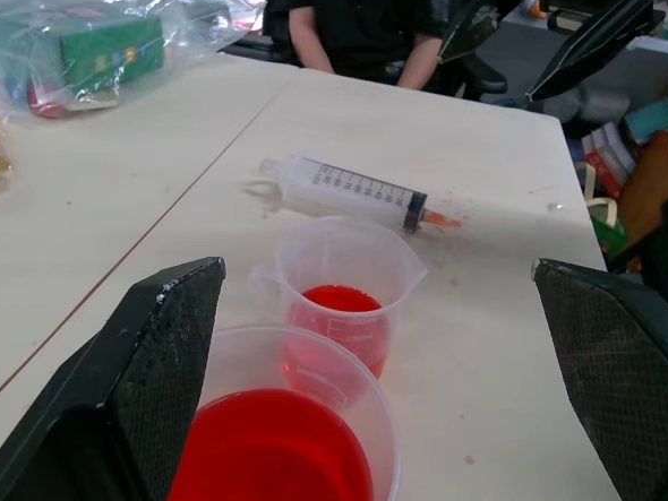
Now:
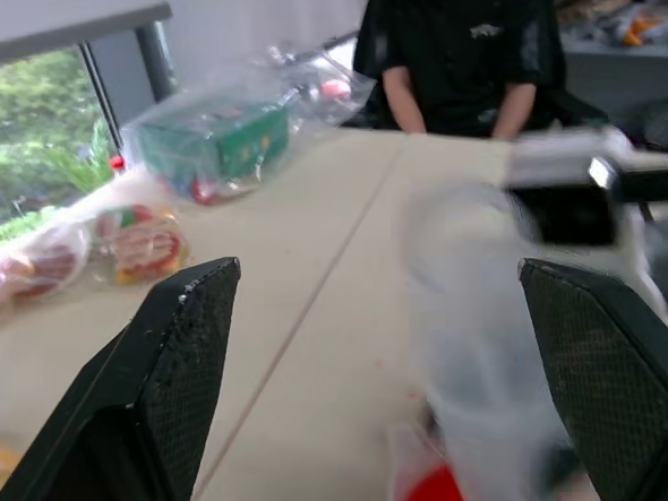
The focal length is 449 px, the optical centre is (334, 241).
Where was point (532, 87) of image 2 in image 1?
[439, 41]
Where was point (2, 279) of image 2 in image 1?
out of view
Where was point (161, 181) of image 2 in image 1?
out of view
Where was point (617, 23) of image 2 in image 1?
out of view
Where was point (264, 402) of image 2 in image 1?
[64, 339]
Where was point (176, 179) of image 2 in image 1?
[7, 82]
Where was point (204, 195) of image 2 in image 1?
[41, 103]
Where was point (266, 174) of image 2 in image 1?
[129, 92]
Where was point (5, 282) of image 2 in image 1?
out of view
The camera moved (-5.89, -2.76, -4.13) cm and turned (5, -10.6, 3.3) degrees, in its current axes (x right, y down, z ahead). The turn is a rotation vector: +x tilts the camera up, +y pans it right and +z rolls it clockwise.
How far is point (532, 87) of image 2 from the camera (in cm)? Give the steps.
In image 1: (439, 41)
Lens distortion: small
Corrected for the turn = (439, 41) rotated by (-5, 10.6, -3.3) degrees = (515, 68)
Shift in y = 68 - 87 = -19 px
Pixels from centre = 68 - 241 = -173 px
Depth = (focal length * move down - pixels from centre * move ahead) / shift = (449 * (-2.76) - (-173) * (-4.13)) / (-19) = (-1239.24 - 714.49) / (-19) = -1953.73 / (-19) = 102.8 cm
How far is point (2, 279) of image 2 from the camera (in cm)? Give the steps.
In image 1: out of view, so can't triangulate
Estimated depth: about 43.6 cm
